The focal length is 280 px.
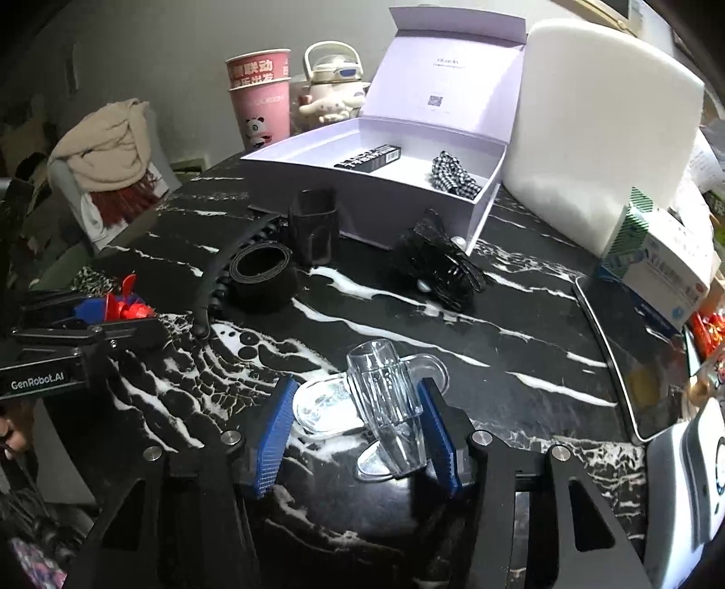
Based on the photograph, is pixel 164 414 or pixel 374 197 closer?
pixel 164 414

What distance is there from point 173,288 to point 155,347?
5.9 centimetres

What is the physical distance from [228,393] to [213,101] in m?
0.968

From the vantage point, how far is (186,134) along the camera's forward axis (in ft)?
2.494

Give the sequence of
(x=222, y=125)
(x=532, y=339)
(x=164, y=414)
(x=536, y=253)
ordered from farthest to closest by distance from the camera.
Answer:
(x=222, y=125), (x=536, y=253), (x=532, y=339), (x=164, y=414)

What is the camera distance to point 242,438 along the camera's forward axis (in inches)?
2.80

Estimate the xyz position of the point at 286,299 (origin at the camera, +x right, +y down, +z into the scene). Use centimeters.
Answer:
(-4.6, -0.6, 17.5)

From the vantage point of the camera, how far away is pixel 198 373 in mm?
143

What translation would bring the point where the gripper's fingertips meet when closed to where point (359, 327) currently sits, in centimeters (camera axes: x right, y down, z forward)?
(0.0, -2.6, 3.5)

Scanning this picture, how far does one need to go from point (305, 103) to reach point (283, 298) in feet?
1.191

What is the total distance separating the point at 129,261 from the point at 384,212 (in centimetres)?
26.9

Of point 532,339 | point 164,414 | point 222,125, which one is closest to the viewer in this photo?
point 164,414

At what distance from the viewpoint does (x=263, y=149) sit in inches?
9.73

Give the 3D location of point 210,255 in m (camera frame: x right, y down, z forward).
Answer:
(-0.129, -0.047, 0.219)

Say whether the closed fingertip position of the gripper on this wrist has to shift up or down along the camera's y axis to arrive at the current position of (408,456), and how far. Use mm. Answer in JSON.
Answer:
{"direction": "down", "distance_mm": 28}

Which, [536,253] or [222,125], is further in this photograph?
[222,125]

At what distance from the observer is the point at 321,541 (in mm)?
87

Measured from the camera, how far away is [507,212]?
262mm

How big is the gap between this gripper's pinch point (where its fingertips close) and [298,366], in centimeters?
3.8

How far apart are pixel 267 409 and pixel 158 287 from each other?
0.602 ft

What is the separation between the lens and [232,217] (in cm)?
26.3

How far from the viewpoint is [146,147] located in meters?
0.616

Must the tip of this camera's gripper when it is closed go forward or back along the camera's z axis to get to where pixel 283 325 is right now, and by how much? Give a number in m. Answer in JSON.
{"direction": "forward", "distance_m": 0.036}

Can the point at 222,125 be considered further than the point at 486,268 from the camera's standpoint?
Yes

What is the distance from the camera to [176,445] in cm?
11.3

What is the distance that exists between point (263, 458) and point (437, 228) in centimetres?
15.3

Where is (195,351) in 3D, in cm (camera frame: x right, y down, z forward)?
(-10.1, 2.7, 15.3)
